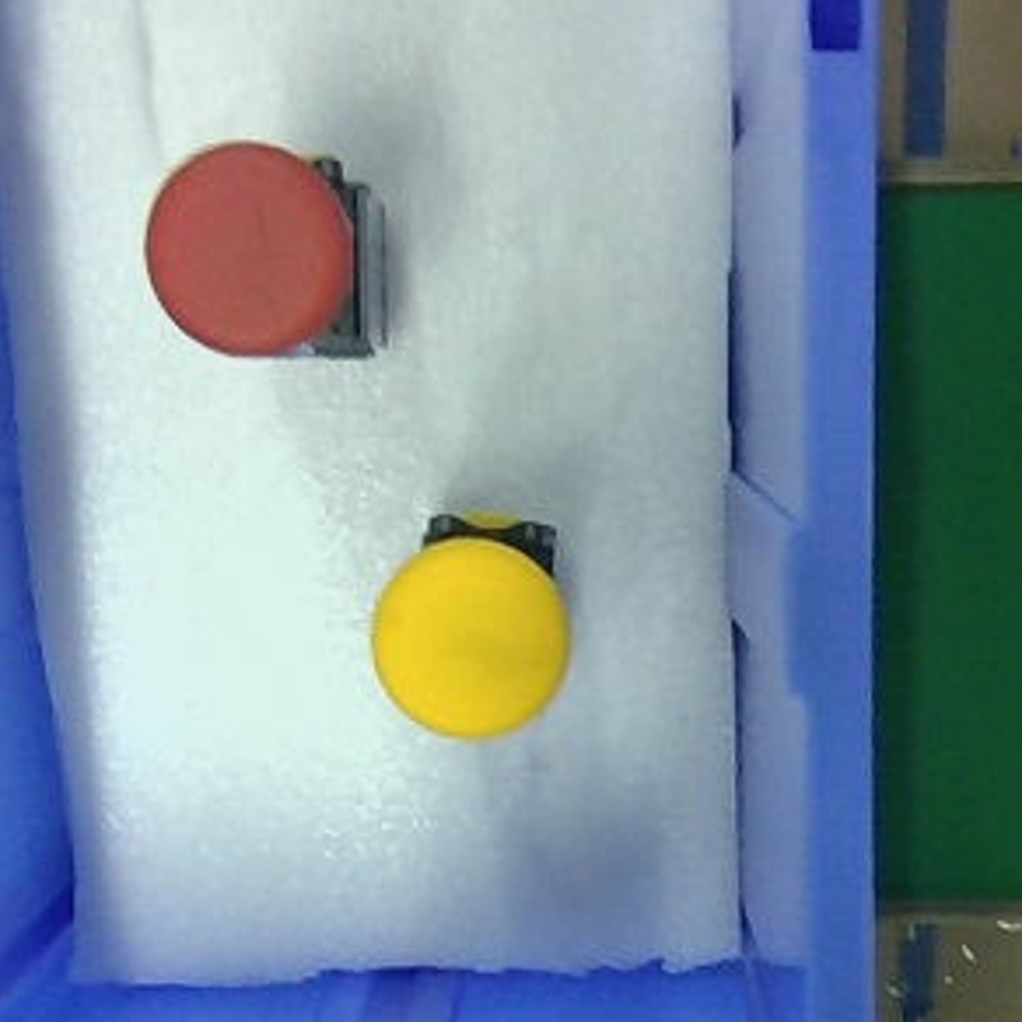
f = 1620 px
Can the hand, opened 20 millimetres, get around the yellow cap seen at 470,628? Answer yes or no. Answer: No.
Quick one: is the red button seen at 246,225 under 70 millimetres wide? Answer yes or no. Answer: Yes.
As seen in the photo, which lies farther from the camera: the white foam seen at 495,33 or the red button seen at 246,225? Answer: The more distant is the white foam.
